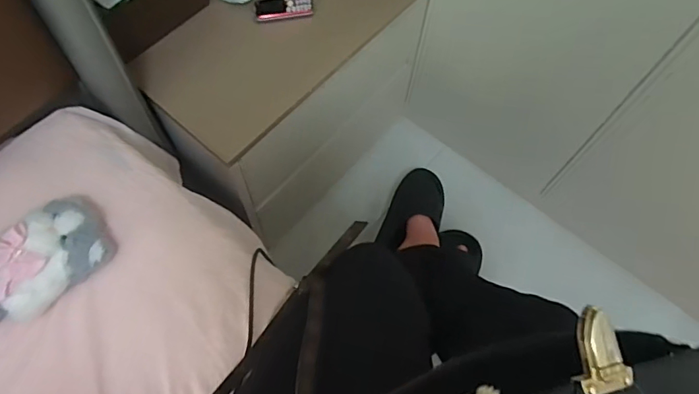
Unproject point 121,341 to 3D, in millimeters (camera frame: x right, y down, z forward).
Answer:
(-255, 159, 548)

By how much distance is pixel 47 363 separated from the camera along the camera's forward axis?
53.3cm

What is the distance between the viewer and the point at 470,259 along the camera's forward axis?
3.543 feet

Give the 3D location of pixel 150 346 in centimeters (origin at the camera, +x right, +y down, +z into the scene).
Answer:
(-22.1, 16.4, 54.8)

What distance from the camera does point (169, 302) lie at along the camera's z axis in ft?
1.870

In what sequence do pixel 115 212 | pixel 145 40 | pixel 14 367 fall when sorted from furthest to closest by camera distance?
pixel 145 40 > pixel 115 212 > pixel 14 367

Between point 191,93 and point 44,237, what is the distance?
1.197ft

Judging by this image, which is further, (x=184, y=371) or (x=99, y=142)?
(x=99, y=142)

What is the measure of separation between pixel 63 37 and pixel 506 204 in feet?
3.178

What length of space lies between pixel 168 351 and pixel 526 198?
886mm

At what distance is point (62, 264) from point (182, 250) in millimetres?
129

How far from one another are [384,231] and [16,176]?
67.7 centimetres

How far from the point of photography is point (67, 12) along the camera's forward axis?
1.840ft

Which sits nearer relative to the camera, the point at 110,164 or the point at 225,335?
the point at 225,335

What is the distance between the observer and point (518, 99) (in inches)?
43.02

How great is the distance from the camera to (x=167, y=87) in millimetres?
797

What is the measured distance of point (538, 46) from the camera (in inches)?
40.08

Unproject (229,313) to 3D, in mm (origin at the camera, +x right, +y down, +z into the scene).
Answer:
(-138, 133, 569)

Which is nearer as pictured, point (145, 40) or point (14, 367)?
point (14, 367)

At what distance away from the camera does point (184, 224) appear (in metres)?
0.607

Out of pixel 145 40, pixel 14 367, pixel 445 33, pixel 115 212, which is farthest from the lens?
pixel 445 33

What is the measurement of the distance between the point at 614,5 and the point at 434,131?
44.9 centimetres

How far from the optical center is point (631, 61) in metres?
0.938
